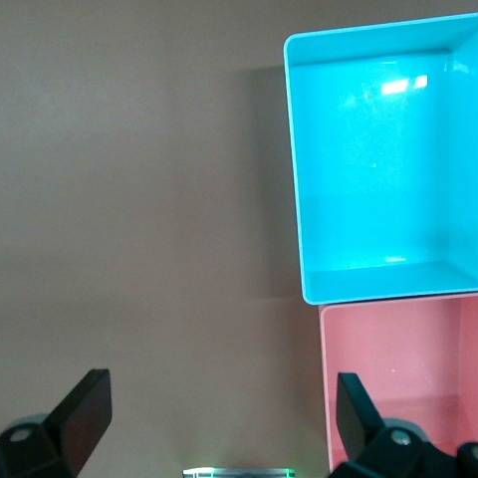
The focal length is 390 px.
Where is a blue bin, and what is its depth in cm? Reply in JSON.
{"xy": [394, 102], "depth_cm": 52.7}
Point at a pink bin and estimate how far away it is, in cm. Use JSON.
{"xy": [427, 356], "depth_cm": 60.4}
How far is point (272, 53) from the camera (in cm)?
51.9
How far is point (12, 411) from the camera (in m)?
0.65
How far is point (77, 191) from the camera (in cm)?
56.8
